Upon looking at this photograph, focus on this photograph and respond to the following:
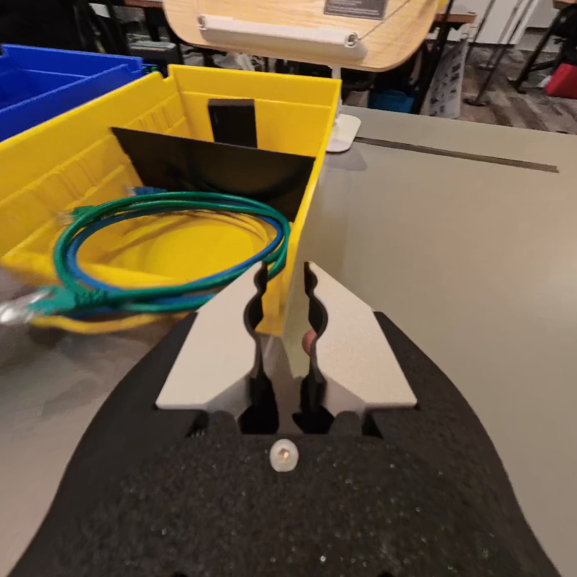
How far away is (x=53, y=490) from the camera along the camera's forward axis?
5.29 inches

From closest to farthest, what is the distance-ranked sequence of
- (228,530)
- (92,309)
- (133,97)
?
(228,530) → (92,309) → (133,97)

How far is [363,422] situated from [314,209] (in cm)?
27.2

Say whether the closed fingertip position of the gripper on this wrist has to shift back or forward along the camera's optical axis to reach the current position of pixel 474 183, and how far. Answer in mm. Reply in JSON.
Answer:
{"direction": "forward", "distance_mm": 192}

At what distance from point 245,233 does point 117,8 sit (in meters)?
4.153

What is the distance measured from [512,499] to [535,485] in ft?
0.516

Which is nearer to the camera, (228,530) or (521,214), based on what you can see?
(228,530)

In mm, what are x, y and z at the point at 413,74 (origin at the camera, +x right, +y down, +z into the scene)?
(985, -1679, 1901)

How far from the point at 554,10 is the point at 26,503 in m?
7.124

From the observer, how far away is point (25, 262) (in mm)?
166

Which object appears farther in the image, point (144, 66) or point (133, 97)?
point (144, 66)

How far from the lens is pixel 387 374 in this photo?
0.070m

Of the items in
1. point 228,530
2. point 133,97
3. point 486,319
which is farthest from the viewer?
point 133,97

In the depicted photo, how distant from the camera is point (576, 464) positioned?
148 millimetres

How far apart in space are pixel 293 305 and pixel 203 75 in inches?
12.02

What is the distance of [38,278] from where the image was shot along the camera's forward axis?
174 mm

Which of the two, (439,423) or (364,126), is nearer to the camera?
(439,423)

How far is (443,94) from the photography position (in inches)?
68.91

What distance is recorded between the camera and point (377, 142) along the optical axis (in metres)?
0.421

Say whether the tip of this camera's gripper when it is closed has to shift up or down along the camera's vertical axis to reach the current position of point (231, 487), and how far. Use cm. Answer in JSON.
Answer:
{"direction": "down", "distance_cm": 5.2}

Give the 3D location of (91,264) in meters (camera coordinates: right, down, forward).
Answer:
(-0.132, -0.016, 0.162)

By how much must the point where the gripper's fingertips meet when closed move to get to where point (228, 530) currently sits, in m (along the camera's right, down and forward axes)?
(-0.009, 0.055, -0.112)

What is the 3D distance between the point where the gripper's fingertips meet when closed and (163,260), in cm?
14.8

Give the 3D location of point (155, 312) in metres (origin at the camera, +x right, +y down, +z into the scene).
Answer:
(-0.071, 0.013, 0.129)

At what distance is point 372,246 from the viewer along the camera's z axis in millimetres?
261

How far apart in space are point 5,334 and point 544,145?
0.767 m

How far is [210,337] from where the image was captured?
0.083 meters
